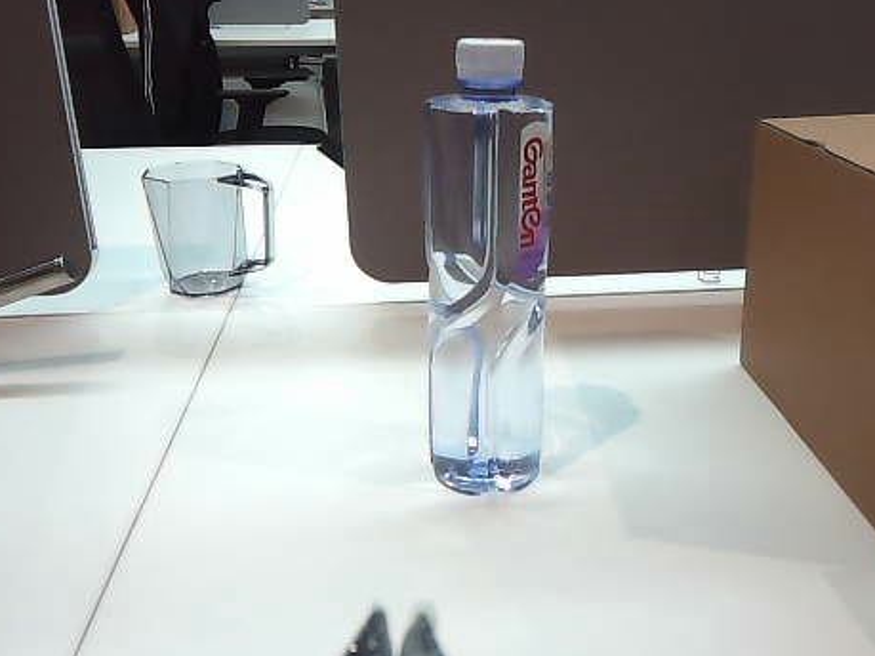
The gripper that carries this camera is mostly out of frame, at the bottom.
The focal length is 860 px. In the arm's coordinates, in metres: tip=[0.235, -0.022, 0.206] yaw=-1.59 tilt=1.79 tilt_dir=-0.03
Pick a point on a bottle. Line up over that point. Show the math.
Bottle: at (488, 271)
Going straight down, the gripper lands: below the image
Gap right in the image ≈ 0.010 m
Gap up in the image ≈ 0.328 m
Image right, in the arm's axes = (cos(yaw), sin(yaw)) = (cos(-1.59), sin(-1.59)) = (-0.019, -1.000)
Image up, in the arm's axes = (-sin(yaw), cos(yaw)) = (1.000, -0.019)
Move = gap right · image right + gap up · image up = 0.010 · (-0.019, -1.000) + 0.328 · (1.000, -0.019) = (0.328, -0.016) m
Target = tip + move = (0.235, -0.022) + (0.328, -0.016) = (0.563, -0.038) m
Length of the move = √(0.328² + (-0.016)²) = 0.328 m
Lined up before the move (within 0.02 m)? 0.328 ≥ 0.02, so no
